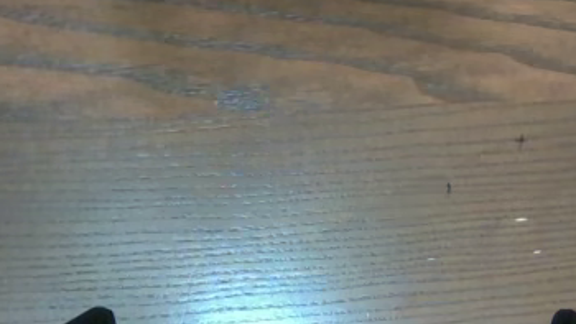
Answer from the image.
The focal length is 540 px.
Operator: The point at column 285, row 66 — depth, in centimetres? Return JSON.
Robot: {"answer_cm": 20.7}
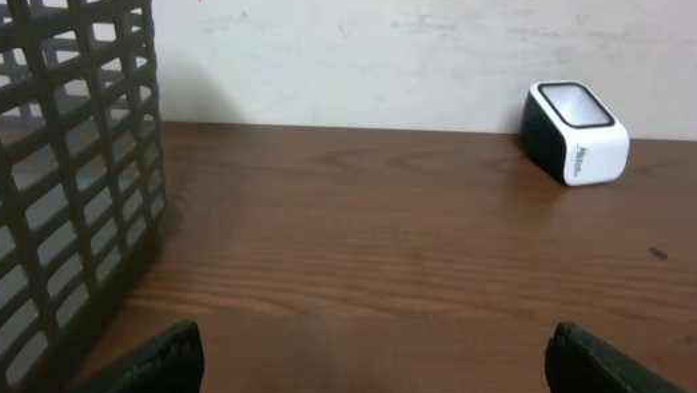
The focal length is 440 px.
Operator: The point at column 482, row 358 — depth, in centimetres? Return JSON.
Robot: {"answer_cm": 29.2}
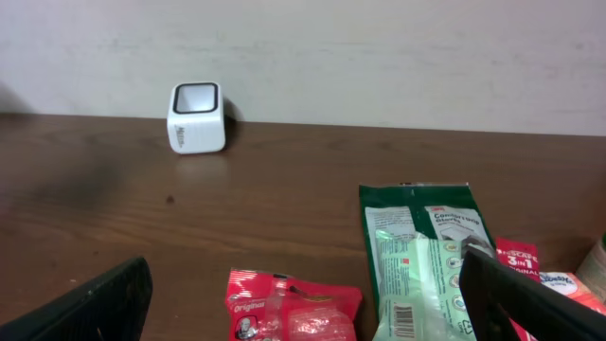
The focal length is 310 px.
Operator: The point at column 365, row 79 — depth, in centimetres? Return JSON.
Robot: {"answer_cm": 55.6}
